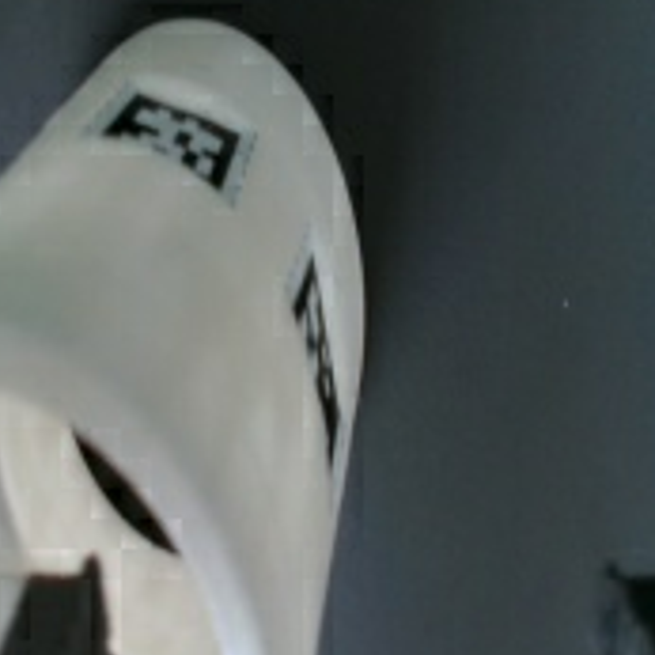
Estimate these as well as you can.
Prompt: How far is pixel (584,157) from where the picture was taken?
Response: 15.3 centimeters.

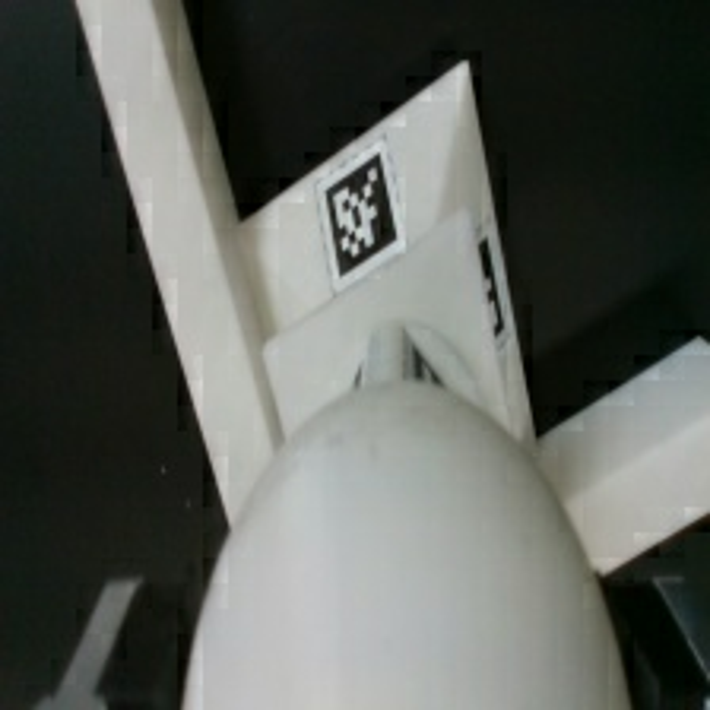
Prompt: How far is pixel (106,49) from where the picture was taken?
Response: 14.5 centimeters.

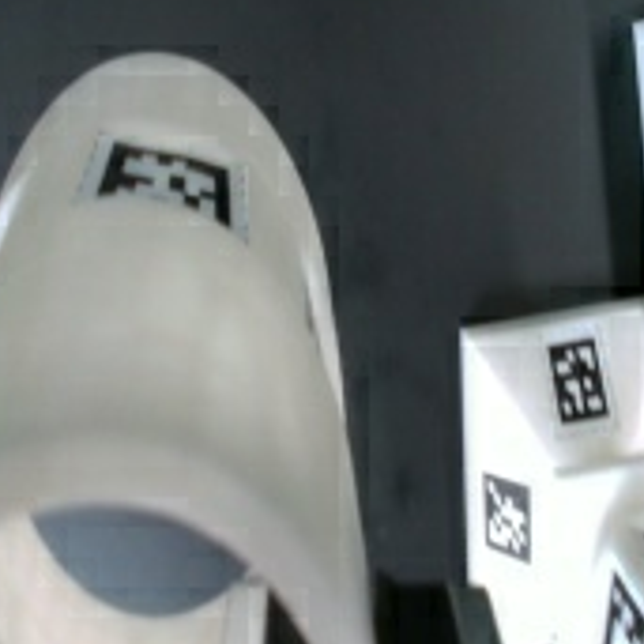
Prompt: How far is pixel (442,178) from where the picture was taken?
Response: 25.7 centimeters.

